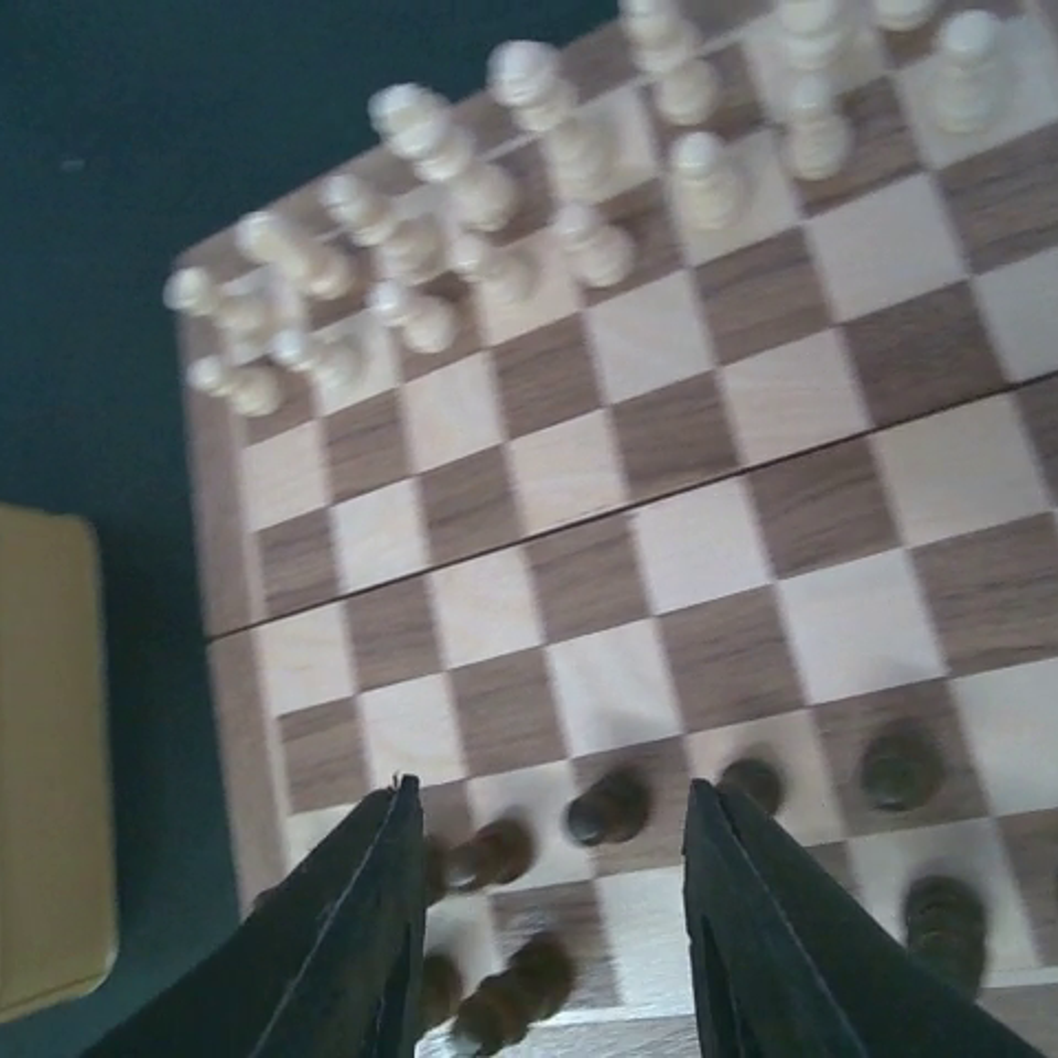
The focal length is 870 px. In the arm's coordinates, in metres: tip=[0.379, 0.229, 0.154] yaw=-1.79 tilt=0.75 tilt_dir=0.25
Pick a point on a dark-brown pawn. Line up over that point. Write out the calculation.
Dark-brown pawn: at (609, 814)
Where the gripper would land: (752, 765)
Offset right in the picture ≈ -0.028 m
Offset up in the picture ≈ -0.010 m
Picture right, in the arm's axes = (cos(yaw), sin(yaw)) = (cos(-1.79), sin(-1.79)) = (-0.217, -0.976)
Picture up, in the arm's axes = (-sin(yaw), cos(yaw)) = (0.976, -0.217)
Move = offset right · picture right + offset up · picture up = -0.028 · (-0.217, -0.976) + (-0.010) · (0.976, -0.217) = (-0.004, 0.029) m
Target = tip + move = (0.379, 0.229) + (-0.004, 0.029) = (0.375, 0.258) m
Distance to move = √((-0.004)² + 0.029²) = 0.029 m
Already lined up (within 0.02 m)? 0.029 ≥ 0.02, so no
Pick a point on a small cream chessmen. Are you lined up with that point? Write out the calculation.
Small cream chessmen: at (662, 38)
Where the gripper would land: (752, 765)
Offset right in the picture ≈ -0.006 m
Offset up in the picture ≈ 0.172 m
Picture right, in the arm's axes = (cos(yaw), sin(yaw)) = (cos(-1.79), sin(-1.79)) = (-0.217, -0.976)
Picture up, in the arm's axes = (-sin(yaw), cos(yaw)) = (0.976, -0.217)
Move = offset right · picture right + offset up · picture up = -0.006 · (-0.217, -0.976) + 0.172 · (0.976, -0.217) = (0.169, -0.031) m
Target = tip + move = (0.379, 0.229) + (0.169, -0.031) = (0.548, 0.198) m
Distance to move = √(0.169² + (-0.031)²) = 0.172 m
Lined up (within 0.02 m)? 0.172 ≥ 0.02, so no
